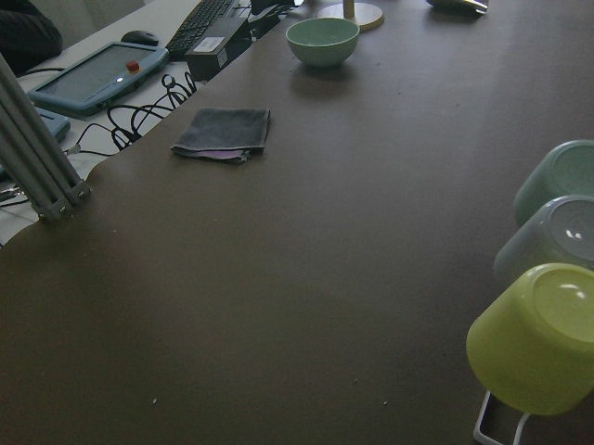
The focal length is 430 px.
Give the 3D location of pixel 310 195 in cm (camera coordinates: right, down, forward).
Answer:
(1.5, -3.6, 51.1)

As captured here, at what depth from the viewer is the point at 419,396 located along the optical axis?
1.122 feet

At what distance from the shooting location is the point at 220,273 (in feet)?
1.419

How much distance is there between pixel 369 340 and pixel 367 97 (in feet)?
1.443

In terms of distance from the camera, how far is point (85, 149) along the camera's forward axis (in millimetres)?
795

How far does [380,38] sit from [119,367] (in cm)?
73.2

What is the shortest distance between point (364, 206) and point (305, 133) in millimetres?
184

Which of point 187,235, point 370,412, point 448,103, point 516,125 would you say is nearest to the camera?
point 370,412

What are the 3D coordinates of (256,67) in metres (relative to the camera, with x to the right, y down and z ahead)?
(-0.076, -0.296, 0.809)

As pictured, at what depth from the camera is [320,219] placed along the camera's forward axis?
1.560 ft

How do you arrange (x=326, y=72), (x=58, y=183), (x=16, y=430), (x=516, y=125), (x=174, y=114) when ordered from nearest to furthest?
(x=16, y=430), (x=58, y=183), (x=516, y=125), (x=174, y=114), (x=326, y=72)

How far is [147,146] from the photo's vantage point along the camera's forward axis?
0.626m

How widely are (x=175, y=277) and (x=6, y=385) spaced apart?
175 millimetres

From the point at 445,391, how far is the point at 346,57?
62.1 cm

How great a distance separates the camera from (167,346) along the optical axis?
39.2cm

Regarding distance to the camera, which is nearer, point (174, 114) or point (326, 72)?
point (174, 114)

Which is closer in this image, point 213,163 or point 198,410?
point 198,410

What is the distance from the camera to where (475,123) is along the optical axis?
0.585 m

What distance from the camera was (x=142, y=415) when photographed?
14.25 inches

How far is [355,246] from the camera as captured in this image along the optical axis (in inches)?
17.37

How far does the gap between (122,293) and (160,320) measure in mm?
56

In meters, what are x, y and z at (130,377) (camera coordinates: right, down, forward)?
(-0.148, 0.136, 0.383)

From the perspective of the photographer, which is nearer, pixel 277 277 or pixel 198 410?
pixel 198 410
